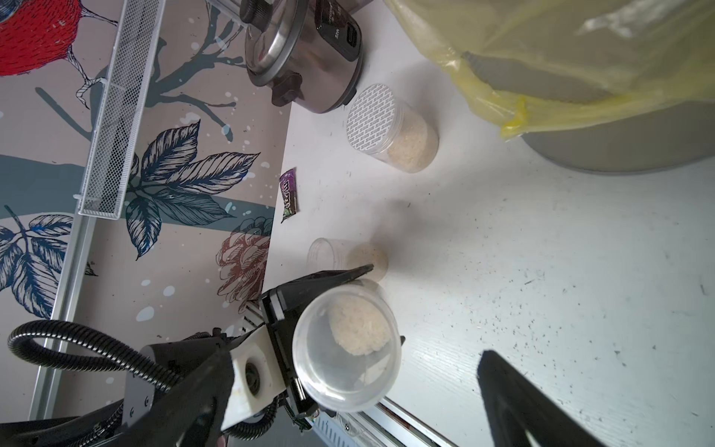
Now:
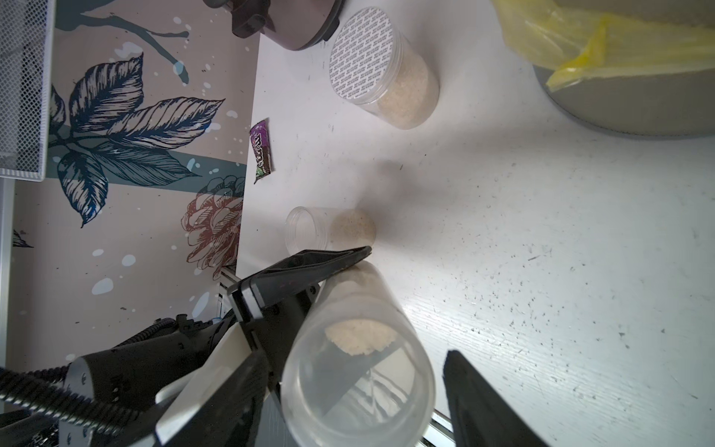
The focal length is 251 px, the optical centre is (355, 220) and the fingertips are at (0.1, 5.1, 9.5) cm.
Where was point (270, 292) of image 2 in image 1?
[291, 297]
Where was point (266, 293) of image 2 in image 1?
[288, 298]
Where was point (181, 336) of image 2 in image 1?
[218, 339]
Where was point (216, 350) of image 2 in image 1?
[248, 339]
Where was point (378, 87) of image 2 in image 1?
[384, 141]
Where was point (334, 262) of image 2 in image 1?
[342, 275]
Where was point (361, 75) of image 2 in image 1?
[371, 132]
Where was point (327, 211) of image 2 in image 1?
[344, 242]
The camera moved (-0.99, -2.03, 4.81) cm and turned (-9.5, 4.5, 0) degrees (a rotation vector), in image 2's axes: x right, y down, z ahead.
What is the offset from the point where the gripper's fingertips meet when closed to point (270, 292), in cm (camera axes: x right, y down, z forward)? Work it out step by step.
Same point in image 1: (291, 297)
Lens distortion: small
Corrected for the turn = (291, 297) rotated by (9.5, -4.5, 0) degrees = (272, 254)
Disparity in y = 254 - 292 = -38 px
Pixels from centre = 254 - 220 = 34 px
Depth = (focal length * move down - pixels from centre * move ahead) / disparity = (251 * (-2.03) - 34 * 4.81) / (-38) = (-509.53 - 163.54) / (-38) = -673.07 / (-38) = 17.7 cm
Right of the camera: about -6.0 cm
Down from the camera: about 4.7 cm
From the fingertips = (right, down, depth) - fingertips = (-6.0, 4.7, 17.7) - (0.1, 5.1, 9.5) = (-6.1, -0.4, 8.2) cm
If I closed now, would that point be between the fingertips? no
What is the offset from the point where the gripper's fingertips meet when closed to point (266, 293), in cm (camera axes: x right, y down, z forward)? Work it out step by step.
Same point in image 1: (288, 298)
Lens distortion: small
Corrected for the turn = (288, 298) rotated by (9.5, -4.5, 0) degrees = (269, 255)
Disparity in y = 255 - 293 = -38 px
Pixels from centre = 255 - 220 = 35 px
Depth = (focal length * move down - pixels from centre * move ahead) / disparity = (251 * (-2.03) - 35 * 4.81) / (-38) = (-509.53 - 168.35) / (-38) = -677.88 / (-38) = 17.8 cm
Right of the camera: about -6.3 cm
Down from the camera: about 4.8 cm
From the fingertips = (right, down, depth) - fingertips = (-6.3, 4.8, 17.8) - (0.1, 5.1, 9.5) = (-6.4, -0.3, 8.3) cm
If I closed now, would that point be between the fingertips? no
